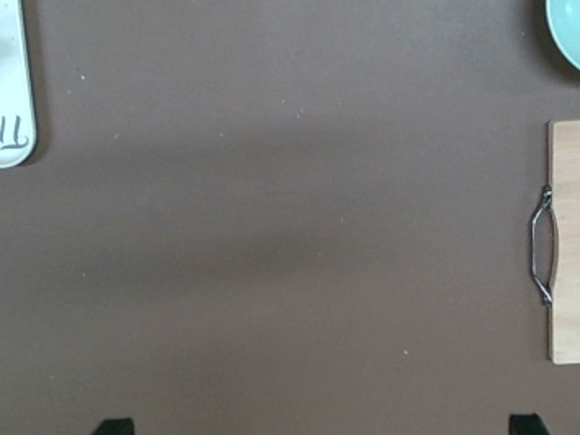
Q1. In three-dimensional space, how far apart are point <370, 233> and point <265, 412>? Tell me briefly.
A1. Looks like 21.8 cm.

Q2. Assess if point <370, 233> is at a larger distance from the camera than point <75, 412>. (Y/N)
A2. N

Q3. How far off is point <438, 72> from point <198, 270>? Tell me briefly.
A3. 29.3 cm or so.

